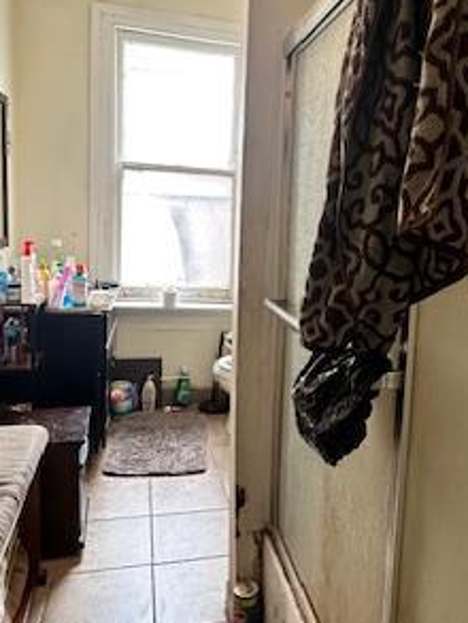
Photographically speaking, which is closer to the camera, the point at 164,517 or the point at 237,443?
the point at 237,443

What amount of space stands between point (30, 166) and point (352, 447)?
304 cm

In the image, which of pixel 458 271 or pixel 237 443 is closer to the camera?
pixel 458 271

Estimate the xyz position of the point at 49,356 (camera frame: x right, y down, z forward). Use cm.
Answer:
(-79, 19, 271)

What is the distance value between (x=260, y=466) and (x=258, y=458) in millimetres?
26

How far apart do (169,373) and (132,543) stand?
1.48 meters

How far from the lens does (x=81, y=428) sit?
226 centimetres

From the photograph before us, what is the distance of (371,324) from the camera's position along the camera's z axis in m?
0.71

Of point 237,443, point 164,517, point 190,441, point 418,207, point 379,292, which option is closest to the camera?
point 418,207

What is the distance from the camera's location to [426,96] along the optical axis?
56cm

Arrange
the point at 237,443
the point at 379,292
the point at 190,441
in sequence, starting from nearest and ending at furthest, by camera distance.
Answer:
the point at 379,292
the point at 237,443
the point at 190,441

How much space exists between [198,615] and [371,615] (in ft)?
3.42

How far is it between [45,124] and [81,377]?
155cm

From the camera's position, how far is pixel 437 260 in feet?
2.08

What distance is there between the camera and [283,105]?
1.57 metres

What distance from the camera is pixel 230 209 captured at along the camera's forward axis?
3.71 metres

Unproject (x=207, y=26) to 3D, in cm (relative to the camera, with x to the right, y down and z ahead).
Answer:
(-15, -173, 348)

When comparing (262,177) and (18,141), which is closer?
(262,177)

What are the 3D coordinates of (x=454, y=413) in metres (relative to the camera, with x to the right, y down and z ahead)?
(0.29, 0.13, 0.74)

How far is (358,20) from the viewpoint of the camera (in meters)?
0.70

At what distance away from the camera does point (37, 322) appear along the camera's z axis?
104 inches

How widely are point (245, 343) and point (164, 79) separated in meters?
2.45

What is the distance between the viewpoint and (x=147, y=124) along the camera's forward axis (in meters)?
3.58
